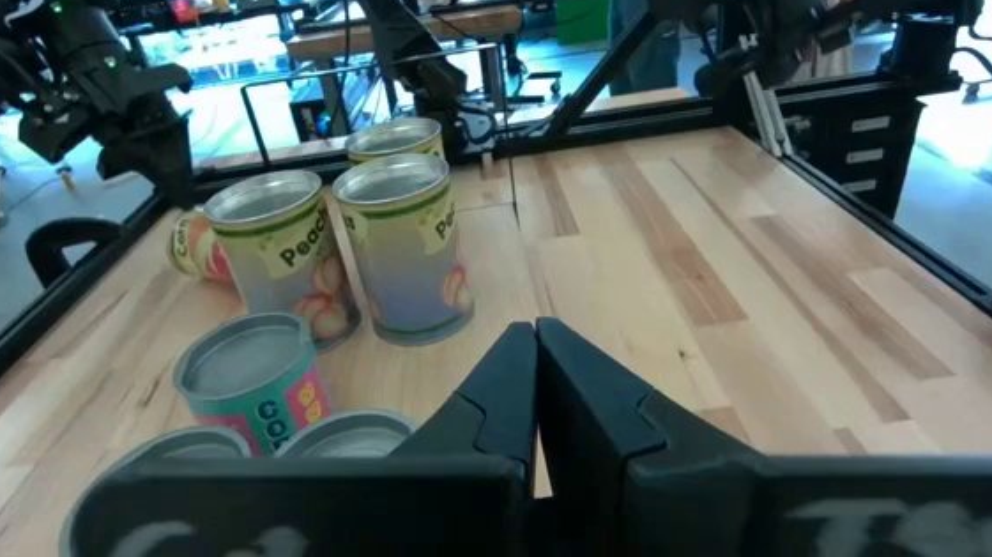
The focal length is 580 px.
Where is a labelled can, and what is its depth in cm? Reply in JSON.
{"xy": [391, 191], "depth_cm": 32.3}
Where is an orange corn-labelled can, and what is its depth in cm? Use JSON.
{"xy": [198, 257], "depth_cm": 51.1}
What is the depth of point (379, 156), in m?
0.363
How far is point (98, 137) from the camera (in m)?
0.493
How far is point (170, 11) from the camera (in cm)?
344.1
